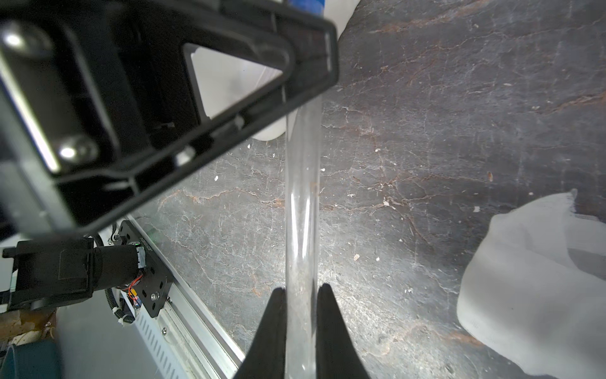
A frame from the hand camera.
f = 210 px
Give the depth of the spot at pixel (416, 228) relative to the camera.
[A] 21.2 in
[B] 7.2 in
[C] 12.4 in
[B]

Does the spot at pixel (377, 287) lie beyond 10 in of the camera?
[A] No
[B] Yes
[A]

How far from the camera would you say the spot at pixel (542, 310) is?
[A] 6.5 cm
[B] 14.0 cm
[B]

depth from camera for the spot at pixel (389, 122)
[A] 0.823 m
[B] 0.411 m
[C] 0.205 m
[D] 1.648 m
[C]

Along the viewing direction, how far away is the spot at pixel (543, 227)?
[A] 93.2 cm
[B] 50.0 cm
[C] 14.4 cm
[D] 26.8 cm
[C]

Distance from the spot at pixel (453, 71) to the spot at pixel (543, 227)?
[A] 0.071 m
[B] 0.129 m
[B]

